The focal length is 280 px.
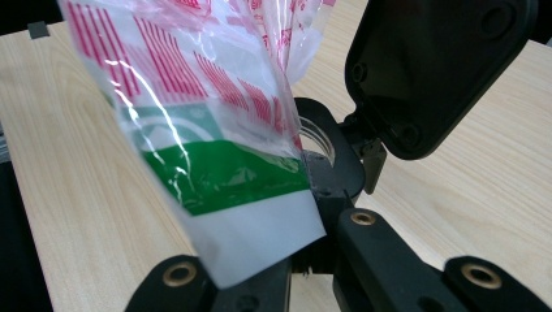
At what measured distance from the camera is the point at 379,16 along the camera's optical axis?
13.3 centimetres

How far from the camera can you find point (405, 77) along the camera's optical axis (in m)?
0.121

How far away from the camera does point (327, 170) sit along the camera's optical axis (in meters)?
0.097

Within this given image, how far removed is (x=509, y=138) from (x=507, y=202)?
0.082 metres

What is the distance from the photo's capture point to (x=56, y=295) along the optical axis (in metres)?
0.171

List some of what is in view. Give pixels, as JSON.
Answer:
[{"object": "small jar", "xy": [319, 147]}]

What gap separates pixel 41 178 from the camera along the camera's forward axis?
0.741 ft

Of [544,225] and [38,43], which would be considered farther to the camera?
[38,43]

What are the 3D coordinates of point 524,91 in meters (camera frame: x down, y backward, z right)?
(-0.073, -0.318, 0.281)

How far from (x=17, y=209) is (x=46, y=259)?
0.138 m

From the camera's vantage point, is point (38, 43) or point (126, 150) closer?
point (126, 150)

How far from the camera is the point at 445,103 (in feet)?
0.338

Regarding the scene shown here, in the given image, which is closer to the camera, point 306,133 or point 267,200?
point 267,200

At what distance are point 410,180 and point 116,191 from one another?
23.6cm

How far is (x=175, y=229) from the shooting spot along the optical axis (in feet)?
0.657

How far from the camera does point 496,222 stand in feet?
0.686

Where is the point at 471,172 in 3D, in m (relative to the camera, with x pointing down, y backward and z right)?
(0.014, -0.240, 0.168)

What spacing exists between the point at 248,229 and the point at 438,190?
0.215 meters
